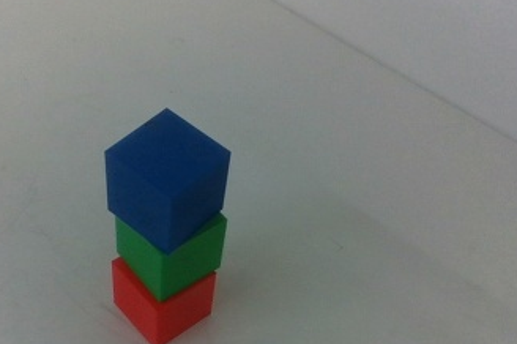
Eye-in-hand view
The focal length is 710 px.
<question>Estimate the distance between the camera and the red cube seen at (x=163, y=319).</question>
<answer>18.4 inches.</answer>
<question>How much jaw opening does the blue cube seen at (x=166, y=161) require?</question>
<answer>2.7 inches.</answer>
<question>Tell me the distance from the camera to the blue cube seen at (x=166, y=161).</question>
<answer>15.1 inches.</answer>
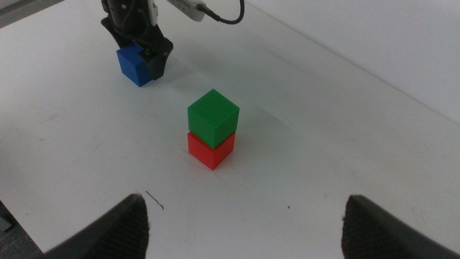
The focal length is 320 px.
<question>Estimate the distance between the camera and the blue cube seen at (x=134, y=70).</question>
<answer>21.6 inches.</answer>
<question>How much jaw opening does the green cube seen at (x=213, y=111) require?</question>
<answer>2.7 inches.</answer>
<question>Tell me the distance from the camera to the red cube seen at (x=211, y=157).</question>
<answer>18.4 inches.</answer>
